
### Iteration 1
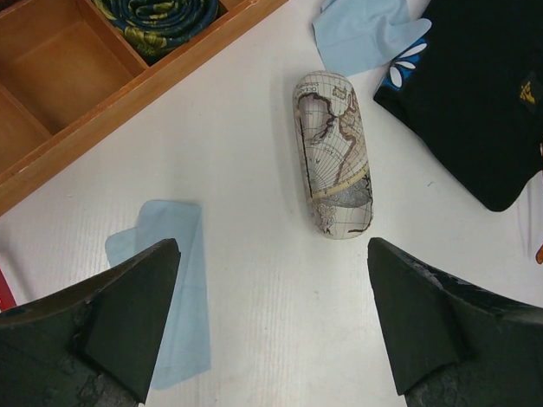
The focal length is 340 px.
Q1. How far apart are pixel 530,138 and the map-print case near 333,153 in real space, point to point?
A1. approximately 276 mm

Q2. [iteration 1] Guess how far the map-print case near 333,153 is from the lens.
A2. approximately 296 mm

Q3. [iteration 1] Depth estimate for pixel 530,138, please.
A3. approximately 395 mm


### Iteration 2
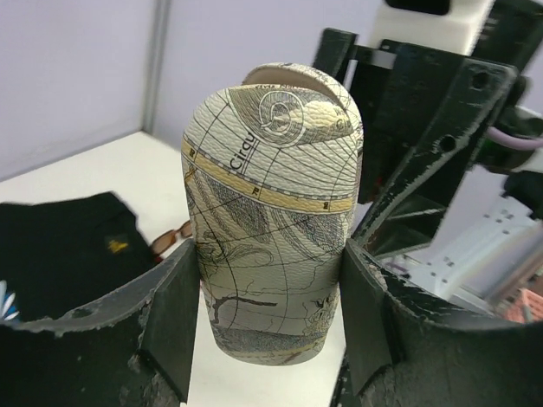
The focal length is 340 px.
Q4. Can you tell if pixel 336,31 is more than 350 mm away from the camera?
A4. nope

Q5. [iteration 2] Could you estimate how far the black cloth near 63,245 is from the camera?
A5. approximately 540 mm

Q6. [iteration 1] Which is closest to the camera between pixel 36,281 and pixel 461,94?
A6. pixel 36,281


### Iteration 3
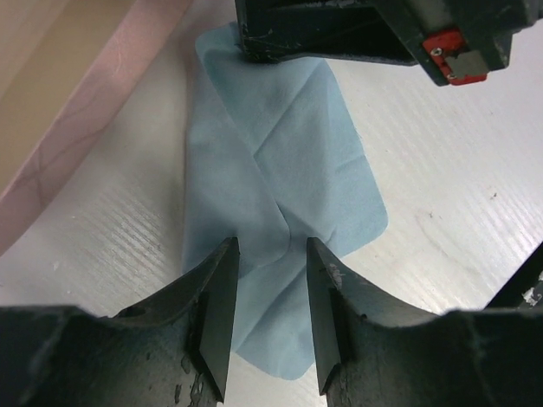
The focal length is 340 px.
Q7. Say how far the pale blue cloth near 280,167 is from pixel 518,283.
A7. approximately 154 mm

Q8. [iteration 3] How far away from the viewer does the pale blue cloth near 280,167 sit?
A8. approximately 150 mm

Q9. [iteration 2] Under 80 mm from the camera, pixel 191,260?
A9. nope


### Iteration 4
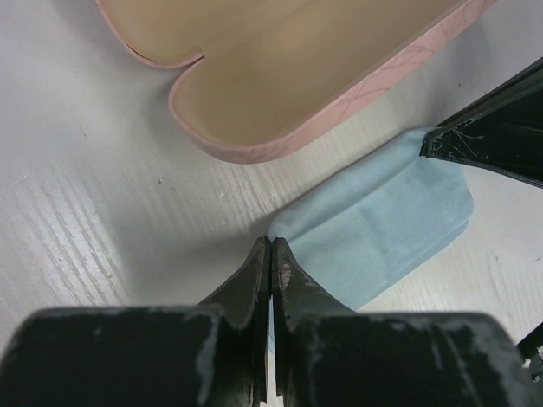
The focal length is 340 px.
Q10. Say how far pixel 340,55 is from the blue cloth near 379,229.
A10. approximately 84 mm

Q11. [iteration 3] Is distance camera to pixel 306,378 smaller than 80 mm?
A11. nope


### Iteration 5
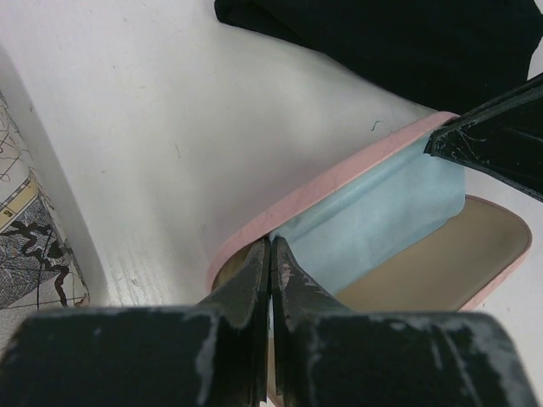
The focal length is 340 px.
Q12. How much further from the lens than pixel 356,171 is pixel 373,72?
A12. approximately 47 mm

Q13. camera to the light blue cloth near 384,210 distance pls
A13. approximately 180 mm

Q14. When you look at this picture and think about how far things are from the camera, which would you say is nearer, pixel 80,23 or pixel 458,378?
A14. pixel 458,378

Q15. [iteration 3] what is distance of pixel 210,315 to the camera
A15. approximately 83 mm

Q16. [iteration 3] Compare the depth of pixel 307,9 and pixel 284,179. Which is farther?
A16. pixel 284,179

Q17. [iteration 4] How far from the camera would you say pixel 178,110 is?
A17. approximately 115 mm

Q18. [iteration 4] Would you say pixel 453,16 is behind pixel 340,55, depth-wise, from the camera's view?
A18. nope

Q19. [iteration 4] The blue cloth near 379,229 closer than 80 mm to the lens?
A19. nope

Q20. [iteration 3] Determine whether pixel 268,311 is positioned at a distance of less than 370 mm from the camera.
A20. yep

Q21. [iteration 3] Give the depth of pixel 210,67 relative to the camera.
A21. approximately 140 mm

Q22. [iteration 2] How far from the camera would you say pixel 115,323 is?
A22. approximately 63 mm

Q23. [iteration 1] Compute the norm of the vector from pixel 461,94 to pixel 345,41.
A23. approximately 139 mm

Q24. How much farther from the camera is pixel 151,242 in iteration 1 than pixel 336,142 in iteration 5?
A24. 81 mm

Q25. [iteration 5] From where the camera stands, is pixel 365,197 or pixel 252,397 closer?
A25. pixel 252,397

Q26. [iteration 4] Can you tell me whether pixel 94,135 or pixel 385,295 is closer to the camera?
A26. pixel 94,135

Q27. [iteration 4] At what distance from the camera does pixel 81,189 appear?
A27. approximately 126 mm

